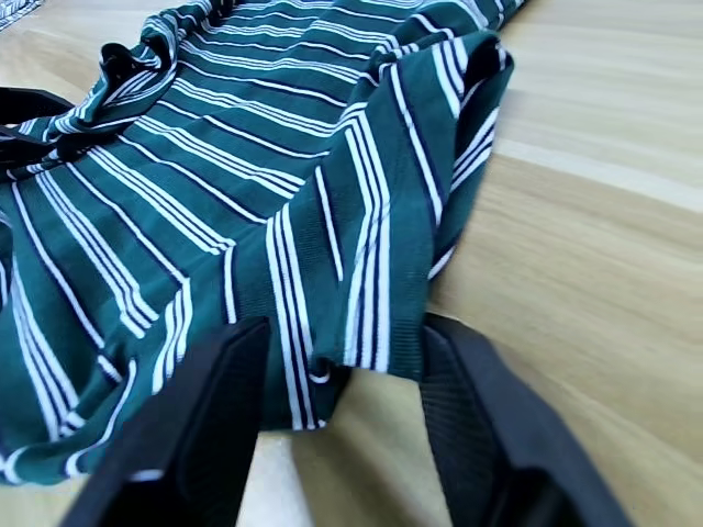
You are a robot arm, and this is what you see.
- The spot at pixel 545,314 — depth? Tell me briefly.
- Looks like 10.3 cm.
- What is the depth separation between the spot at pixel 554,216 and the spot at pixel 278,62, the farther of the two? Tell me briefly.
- Around 10.5 cm, I think.
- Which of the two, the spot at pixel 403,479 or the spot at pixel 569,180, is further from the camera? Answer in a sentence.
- The spot at pixel 569,180, it's more distant.
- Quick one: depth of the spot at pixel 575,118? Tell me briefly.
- Somewhere near 13.2 cm.
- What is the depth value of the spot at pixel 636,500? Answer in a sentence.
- I'd say 7.9 cm.
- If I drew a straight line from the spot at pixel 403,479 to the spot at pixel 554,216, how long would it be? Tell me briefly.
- Roughly 9.9 cm in a straight line.
